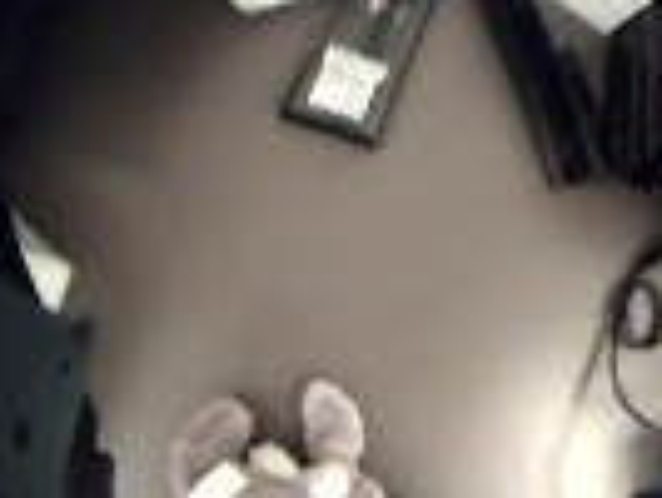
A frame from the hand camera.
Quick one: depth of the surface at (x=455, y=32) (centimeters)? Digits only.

35.8

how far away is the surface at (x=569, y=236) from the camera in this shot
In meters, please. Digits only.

0.296

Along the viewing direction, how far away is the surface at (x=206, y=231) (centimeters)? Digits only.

29.8

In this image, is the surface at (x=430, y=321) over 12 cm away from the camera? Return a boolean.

true

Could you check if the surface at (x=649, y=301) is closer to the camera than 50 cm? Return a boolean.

true

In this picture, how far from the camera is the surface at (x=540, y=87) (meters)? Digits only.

0.339

